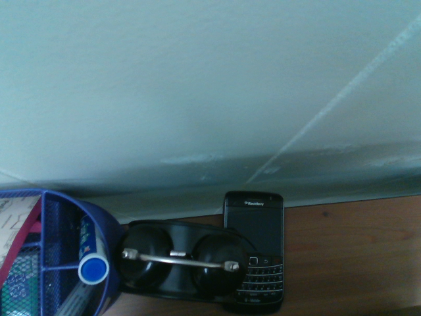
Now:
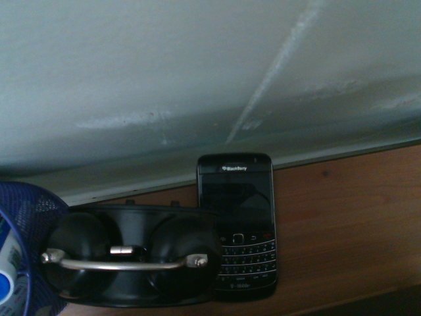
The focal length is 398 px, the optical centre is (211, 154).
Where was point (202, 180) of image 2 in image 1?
[227, 211]
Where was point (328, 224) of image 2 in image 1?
[326, 255]
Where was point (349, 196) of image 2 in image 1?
[344, 234]
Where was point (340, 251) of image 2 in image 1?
[335, 279]
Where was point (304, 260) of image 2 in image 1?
[305, 284]
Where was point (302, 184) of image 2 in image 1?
[307, 221]
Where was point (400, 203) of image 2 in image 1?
[385, 243]
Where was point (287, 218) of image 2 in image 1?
[293, 248]
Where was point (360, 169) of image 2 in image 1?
[354, 213]
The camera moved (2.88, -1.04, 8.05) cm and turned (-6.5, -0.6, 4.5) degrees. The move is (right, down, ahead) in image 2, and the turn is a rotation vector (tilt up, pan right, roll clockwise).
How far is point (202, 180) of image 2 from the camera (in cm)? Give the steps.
Match in image 1: (227, 211)
Lens distortion: small
With the camera's turn undone = (227, 211) rotated by (6.5, 0.6, -4.5) degrees = (234, 164)
Shift in x = 234 - 202 = 32 px
Pixels from centre = 234 - 211 = 23 px
Depth = (focal length × move right - pixels from centre × move ahead) / shift = (398 × 2.88 - 23 × 8.05) / 32 = (1146.24 - 185.15) / 32 = 961.09 / 32 = 30.0 cm
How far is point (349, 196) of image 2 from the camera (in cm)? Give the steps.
Match in image 1: (344, 234)
Lens distortion: small
With the camera's turn undone = (344, 234) rotated by (6.5, 0.6, -4.5) degrees = (351, 177)
Shift in y = 177 - 196 = -19 px
Pixels from centre = 177 - 154 = 23 px
Depth = (focal length × move down - pixels from centre × move ahead) / shift = (398 × (-1.04) - 23 × 8.05) / (-19) = (-413.92 - 185.15) / (-19) = -599.07 / (-19) = 31.5 cm
